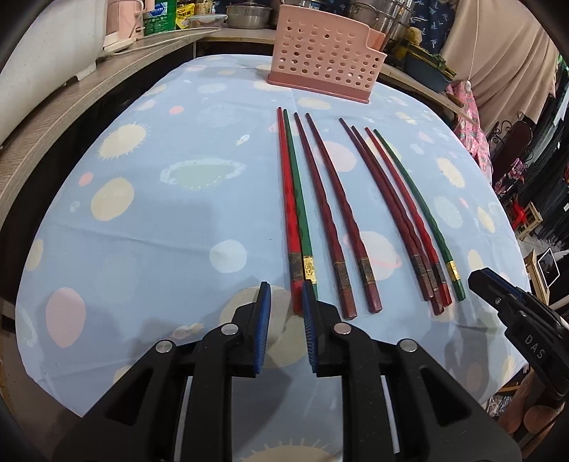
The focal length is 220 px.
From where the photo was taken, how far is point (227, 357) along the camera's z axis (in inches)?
2.52

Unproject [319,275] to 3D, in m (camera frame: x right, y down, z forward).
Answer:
(0.023, 0.030, 0.142)

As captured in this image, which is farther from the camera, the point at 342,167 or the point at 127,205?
the point at 342,167

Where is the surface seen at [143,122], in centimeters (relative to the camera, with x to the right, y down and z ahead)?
(-17.4, -13.3, 20.3)

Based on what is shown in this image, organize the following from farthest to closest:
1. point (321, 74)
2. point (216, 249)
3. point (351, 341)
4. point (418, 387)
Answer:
point (321, 74), point (216, 249), point (351, 341), point (418, 387)

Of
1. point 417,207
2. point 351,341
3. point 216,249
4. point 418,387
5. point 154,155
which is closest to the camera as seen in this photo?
point 418,387

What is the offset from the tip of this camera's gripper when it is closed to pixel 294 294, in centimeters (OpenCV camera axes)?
(0.6, 0.5, 0.0)

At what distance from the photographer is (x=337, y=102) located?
0.296 metres

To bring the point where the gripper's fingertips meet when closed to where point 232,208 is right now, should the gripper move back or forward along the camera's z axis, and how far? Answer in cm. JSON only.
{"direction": "forward", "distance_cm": 2.9}

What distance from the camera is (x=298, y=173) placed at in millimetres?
191

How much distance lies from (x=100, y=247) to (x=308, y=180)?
0.598 ft

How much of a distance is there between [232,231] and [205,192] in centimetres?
4.3

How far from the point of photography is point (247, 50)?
0.487 meters

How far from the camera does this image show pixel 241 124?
22.0 cm

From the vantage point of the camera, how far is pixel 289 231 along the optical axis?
0.154m

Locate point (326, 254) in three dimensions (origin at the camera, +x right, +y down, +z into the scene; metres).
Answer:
(0.029, 0.017, 0.152)

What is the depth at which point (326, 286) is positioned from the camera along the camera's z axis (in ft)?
0.455

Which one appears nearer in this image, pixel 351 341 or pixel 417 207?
pixel 351 341

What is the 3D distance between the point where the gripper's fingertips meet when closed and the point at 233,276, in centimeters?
3.3

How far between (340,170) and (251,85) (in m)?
0.216

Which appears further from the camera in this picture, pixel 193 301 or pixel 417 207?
pixel 417 207

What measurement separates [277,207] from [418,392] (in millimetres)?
148

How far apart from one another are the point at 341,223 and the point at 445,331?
0.130 m

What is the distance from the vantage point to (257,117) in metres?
0.232

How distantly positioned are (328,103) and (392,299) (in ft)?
0.934

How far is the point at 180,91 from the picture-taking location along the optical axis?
0.254 metres

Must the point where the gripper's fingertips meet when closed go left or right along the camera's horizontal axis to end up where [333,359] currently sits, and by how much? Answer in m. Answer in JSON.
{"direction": "right", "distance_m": 0.017}
